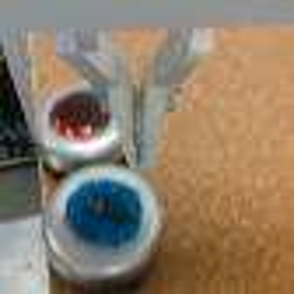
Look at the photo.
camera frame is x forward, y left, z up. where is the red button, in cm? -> (24.2, 4.7, 2.0)
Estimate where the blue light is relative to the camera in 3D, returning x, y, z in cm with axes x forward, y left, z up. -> (19.9, 2.6, -3.7)
